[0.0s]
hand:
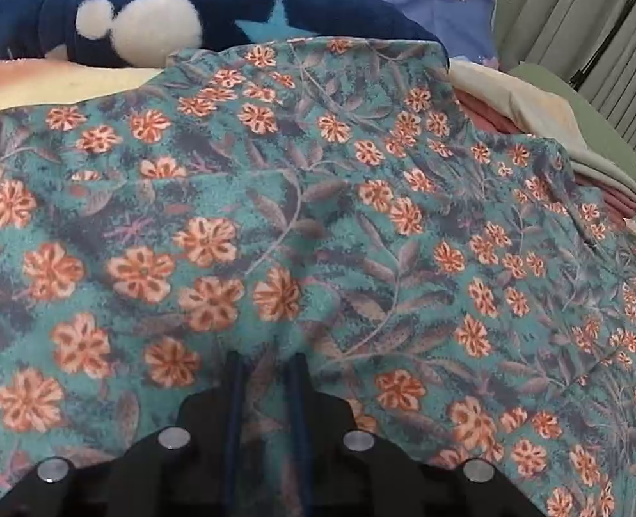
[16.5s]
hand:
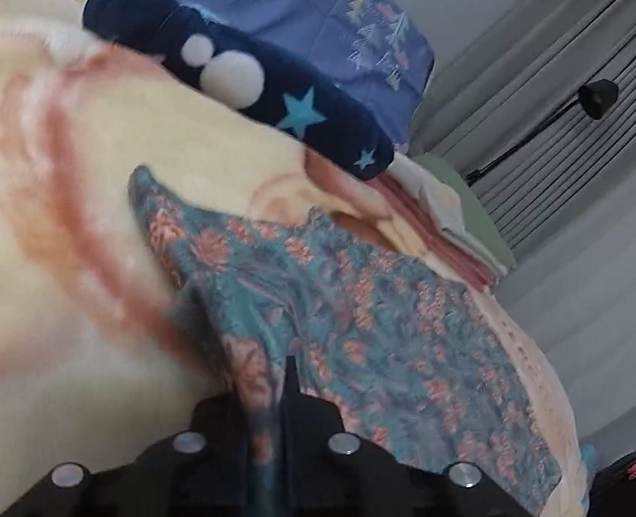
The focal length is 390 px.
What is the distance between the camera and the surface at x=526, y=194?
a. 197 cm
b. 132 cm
b.
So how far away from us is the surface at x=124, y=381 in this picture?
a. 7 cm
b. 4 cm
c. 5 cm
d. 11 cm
d.
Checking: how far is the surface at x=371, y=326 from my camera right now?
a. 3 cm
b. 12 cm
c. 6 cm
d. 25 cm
d.
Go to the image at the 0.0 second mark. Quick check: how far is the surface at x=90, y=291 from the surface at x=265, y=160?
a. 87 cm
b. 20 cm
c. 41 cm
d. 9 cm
d.
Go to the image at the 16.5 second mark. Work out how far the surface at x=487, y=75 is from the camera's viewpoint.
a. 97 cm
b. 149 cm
b.
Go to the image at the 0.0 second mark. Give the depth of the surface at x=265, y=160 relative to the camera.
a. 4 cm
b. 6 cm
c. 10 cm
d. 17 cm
d.
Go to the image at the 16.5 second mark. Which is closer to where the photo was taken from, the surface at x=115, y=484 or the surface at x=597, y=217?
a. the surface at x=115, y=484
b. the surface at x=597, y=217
a.
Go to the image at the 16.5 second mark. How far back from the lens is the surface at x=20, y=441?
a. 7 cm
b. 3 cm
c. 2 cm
a.
